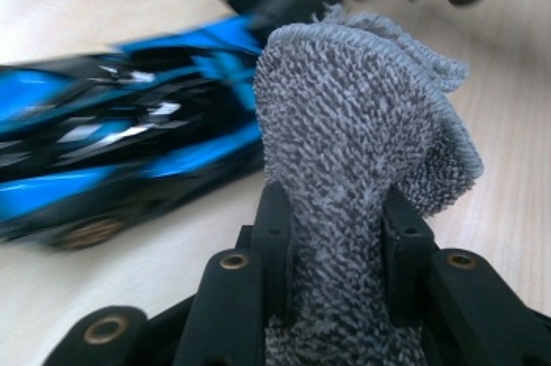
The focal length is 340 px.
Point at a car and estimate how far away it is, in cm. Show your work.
Location: (108, 133)
Endpoints: (99, 55), (129, 225)
Size in pixels = √((129 − 99)² + (225 − 55)²) = 173 px
Actual size ≈ 6.4 cm
Distance from the camera = focal length × actual size ÷ size in pixels = 340 × 6.4 ÷ 173 = 12.6 cm
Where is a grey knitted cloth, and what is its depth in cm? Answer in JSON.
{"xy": [363, 130], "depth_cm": 8.0}
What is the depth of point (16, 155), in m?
0.104
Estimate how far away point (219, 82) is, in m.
0.129
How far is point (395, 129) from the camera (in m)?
0.081
